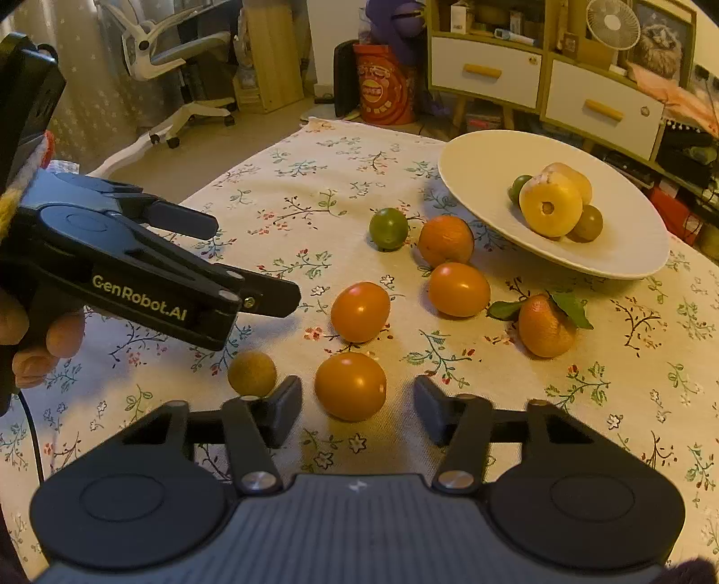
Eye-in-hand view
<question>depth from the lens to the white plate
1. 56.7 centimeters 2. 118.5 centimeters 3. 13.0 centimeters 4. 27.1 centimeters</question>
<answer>4</answer>
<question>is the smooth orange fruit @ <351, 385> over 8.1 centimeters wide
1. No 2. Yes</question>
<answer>1</answer>
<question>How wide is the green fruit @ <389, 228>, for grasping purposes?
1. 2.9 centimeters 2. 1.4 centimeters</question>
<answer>1</answer>
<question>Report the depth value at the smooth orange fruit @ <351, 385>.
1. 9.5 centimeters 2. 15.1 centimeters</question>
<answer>2</answer>
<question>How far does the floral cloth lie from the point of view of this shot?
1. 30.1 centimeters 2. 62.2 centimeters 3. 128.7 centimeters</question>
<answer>1</answer>
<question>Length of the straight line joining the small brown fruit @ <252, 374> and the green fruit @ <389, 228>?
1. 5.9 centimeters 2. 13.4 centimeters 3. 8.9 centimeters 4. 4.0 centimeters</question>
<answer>2</answer>
